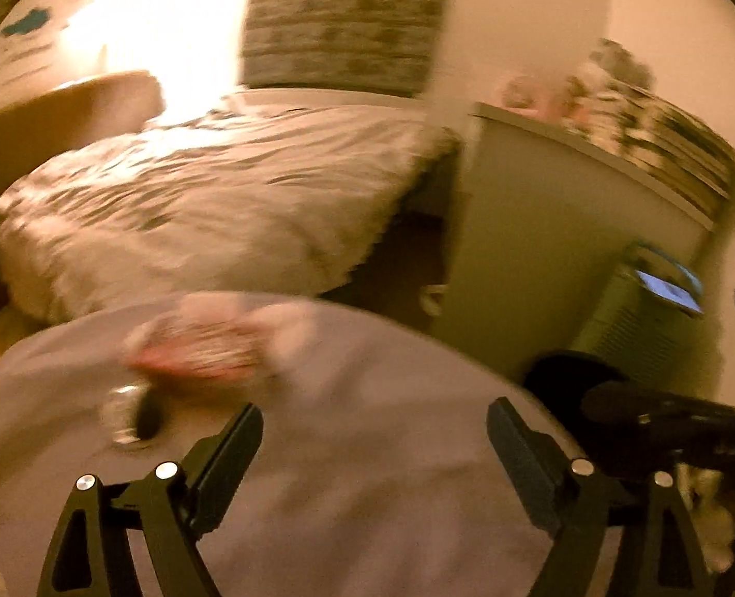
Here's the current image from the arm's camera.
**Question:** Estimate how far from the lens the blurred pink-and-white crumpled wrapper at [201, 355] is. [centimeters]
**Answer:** 17.4 cm

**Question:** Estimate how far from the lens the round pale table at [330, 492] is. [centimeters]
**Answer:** 14.6 cm

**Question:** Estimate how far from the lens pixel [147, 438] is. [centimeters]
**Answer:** 15.1 cm

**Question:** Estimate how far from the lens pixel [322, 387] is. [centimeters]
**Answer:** 19.9 cm

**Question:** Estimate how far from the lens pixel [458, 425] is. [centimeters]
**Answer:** 18.0 cm

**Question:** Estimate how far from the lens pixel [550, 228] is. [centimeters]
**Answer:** 54.4 cm

